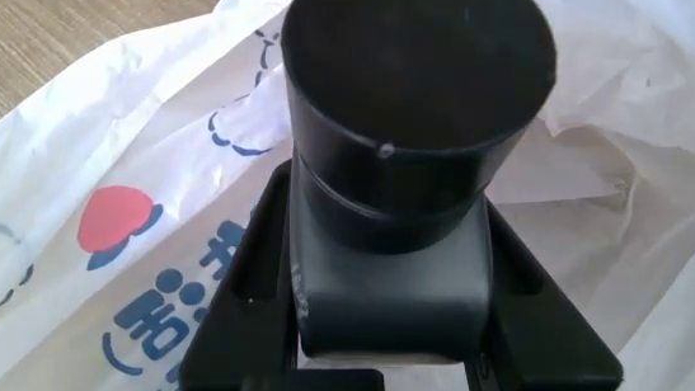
From the camera's point of view, is the point at column 491, row 333 or the point at column 107, row 193 farther away? the point at column 107, row 193
What's the range from the camera to the point at column 46, row 218 (meters)? ~0.120 metres
Which object, the point at column 153, row 385 or the point at column 236, row 300, has more distance to the camera? the point at column 153, row 385
How distant is the point at column 151, row 161 from the point at column 107, row 193 (meters)? ~0.017 metres
Let me check the distance from the point at column 491, row 333 to the point at column 46, row 218. Report lengths in meters. ~0.126 metres
